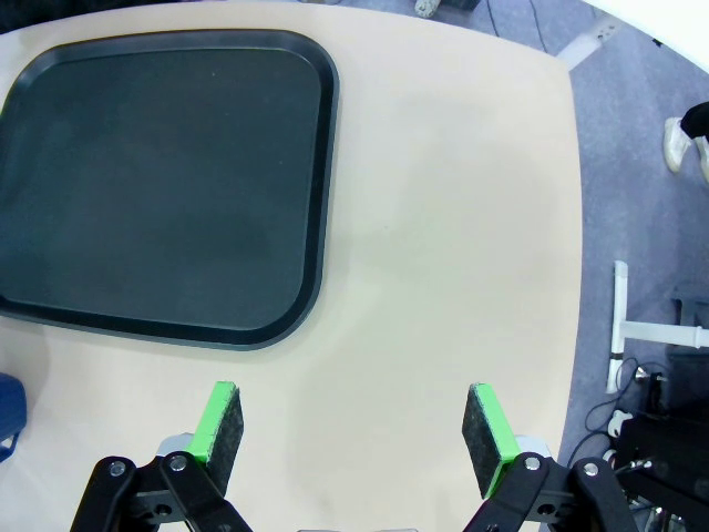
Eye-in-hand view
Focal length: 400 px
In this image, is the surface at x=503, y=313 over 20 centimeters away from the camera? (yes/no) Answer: Yes
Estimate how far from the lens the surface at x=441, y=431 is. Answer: 31.5 centimeters
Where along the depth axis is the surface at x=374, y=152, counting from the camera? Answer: 31.8 centimeters
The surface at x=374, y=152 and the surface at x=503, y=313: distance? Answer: 17.3 centimeters
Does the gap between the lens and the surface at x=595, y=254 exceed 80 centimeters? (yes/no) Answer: Yes
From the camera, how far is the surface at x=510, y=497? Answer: 7.8 centimeters
